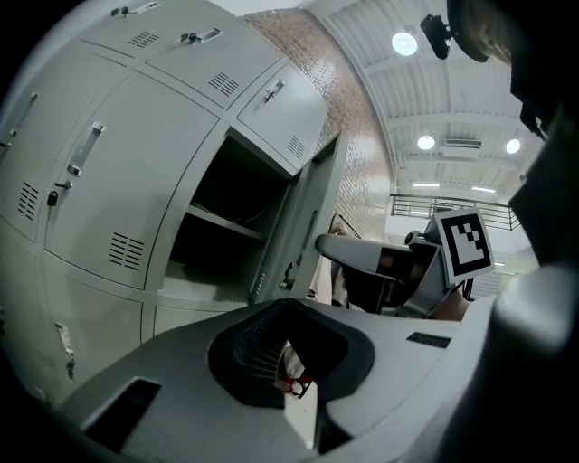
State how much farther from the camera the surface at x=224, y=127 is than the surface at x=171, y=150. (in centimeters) 6.3 cm.
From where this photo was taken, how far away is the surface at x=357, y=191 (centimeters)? 190.7 cm.
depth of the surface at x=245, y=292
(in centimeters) 41.2 cm.
